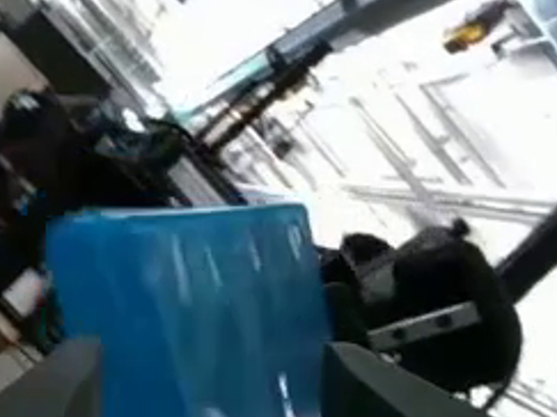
1. How far into the scene is the surface at (429, 331), counting from the camera in feet? No need to be exact.
1
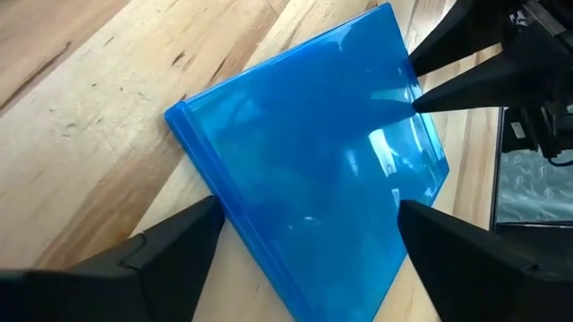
2. How far into the scene is the surface at (476, 118), counting from the camera in feet? No need to be exact.
1
